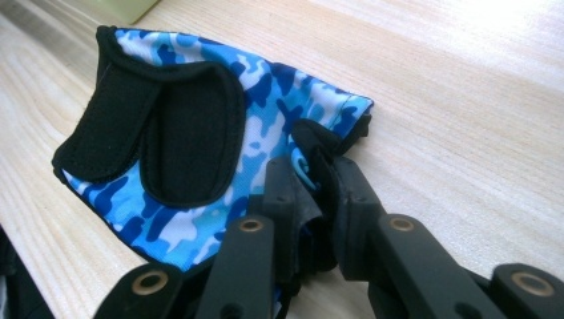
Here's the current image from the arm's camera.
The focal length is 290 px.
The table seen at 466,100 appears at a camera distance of 0.117 m.
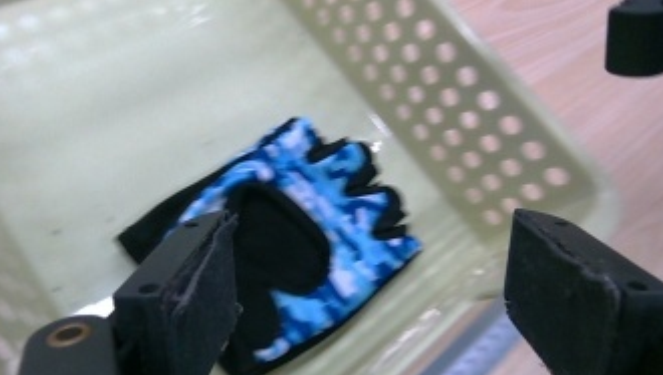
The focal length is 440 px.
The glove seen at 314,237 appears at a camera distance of 0.198 m.
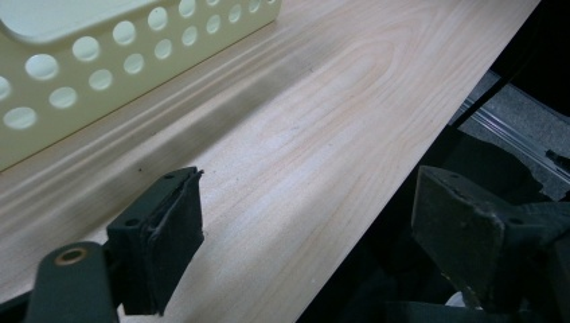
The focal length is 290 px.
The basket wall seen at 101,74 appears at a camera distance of 0.116 m.
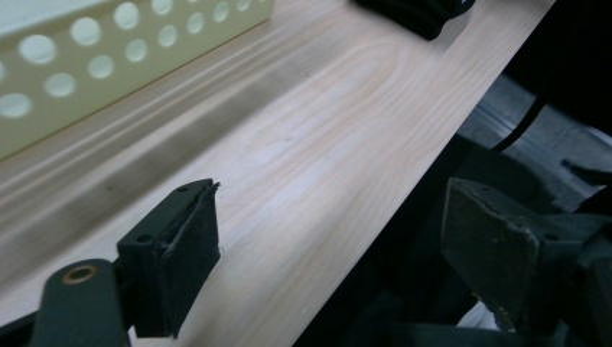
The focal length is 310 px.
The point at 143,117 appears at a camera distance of 0.135 m.
